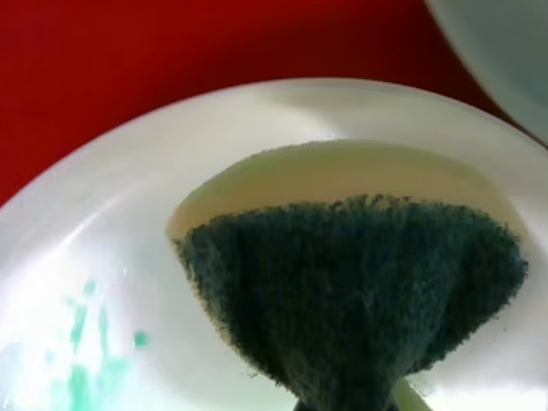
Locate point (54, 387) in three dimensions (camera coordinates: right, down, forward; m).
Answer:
(-0.056, 0.047, 0.134)

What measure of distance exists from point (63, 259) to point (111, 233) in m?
0.01

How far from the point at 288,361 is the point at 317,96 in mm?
64

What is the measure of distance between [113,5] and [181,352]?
8.6 centimetres

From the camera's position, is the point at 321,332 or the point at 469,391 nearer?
the point at 321,332

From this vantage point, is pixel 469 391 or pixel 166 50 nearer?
pixel 166 50

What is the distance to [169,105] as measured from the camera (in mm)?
121

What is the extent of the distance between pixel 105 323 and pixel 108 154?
43 millimetres

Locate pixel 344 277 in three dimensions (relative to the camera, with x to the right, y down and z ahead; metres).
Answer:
(0.011, 0.011, 0.074)

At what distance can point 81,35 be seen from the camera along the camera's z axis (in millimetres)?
120

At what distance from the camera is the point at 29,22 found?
119 mm

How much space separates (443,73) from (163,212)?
0.08m

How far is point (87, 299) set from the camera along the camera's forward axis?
13.0cm

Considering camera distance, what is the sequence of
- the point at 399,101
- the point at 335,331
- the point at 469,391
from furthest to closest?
the point at 469,391, the point at 399,101, the point at 335,331

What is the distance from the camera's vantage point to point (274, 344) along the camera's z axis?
0.253 feet

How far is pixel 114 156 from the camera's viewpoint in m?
0.12

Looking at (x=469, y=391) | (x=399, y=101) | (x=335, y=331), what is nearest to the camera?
(x=335, y=331)

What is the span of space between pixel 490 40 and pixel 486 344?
8.8 cm

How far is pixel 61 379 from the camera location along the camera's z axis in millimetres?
134

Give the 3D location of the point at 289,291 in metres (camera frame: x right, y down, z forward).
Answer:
(0.003, 0.013, 0.076)

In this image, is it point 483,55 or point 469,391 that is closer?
point 483,55

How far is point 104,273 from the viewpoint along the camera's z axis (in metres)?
0.13

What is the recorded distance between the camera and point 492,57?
0.403ft
